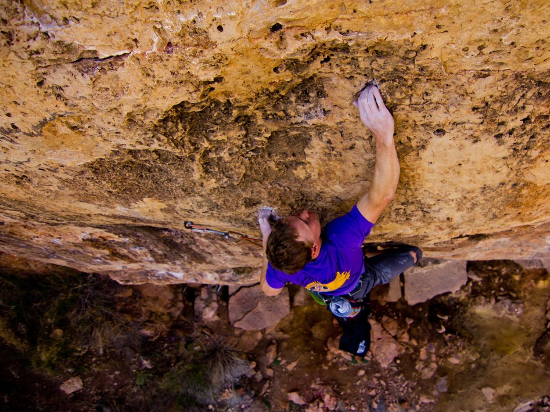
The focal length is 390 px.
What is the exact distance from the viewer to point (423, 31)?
132 cm

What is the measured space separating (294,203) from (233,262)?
109 centimetres

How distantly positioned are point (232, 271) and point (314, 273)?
126 centimetres

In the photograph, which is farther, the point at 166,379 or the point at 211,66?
the point at 166,379

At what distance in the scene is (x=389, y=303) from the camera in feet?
13.3

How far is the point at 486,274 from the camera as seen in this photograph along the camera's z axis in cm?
391

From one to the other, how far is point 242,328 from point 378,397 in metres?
1.56

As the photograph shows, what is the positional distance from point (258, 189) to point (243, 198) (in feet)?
0.38

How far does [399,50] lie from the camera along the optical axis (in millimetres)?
1387

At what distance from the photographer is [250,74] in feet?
4.77

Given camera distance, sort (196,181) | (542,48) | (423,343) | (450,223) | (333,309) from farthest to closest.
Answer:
(423,343)
(333,309)
(450,223)
(196,181)
(542,48)

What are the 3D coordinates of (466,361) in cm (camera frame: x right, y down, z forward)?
(191, 155, 393)

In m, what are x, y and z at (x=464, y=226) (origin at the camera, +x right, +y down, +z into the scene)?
(1.13, 0.12, 2.33)

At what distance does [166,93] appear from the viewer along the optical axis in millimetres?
1433

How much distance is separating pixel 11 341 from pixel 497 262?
4.90 metres

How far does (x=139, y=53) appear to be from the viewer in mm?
1294

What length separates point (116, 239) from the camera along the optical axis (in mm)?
2692

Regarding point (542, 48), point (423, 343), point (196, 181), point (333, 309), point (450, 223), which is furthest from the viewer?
point (423, 343)

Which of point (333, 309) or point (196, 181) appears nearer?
point (196, 181)

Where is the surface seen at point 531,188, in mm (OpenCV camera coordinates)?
(1283, -86, 1968)

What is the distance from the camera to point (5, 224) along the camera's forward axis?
2.50 meters

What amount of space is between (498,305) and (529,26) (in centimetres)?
329

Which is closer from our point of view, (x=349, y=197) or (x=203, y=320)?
(x=349, y=197)
